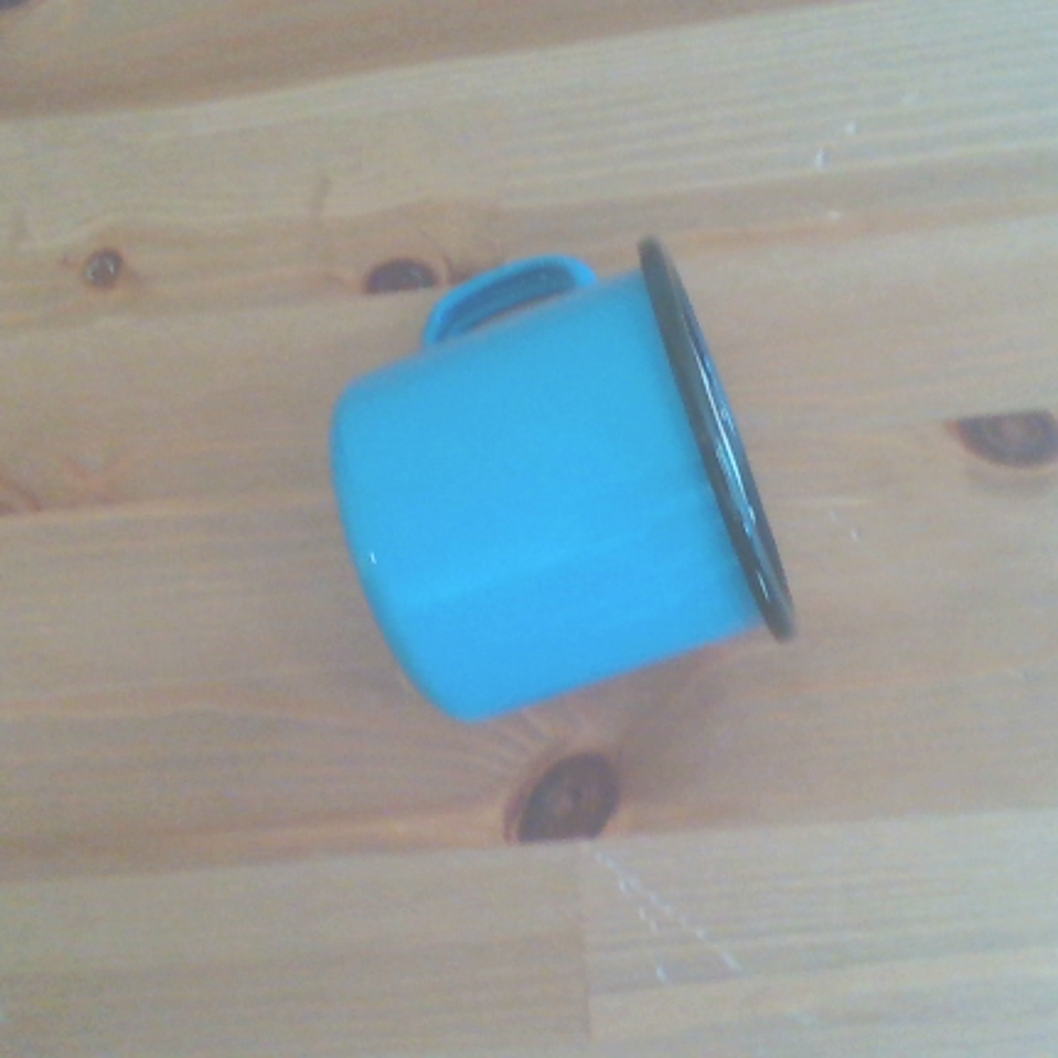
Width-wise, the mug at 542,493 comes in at 3.2 inches.
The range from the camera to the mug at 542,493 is 11.5 inches.
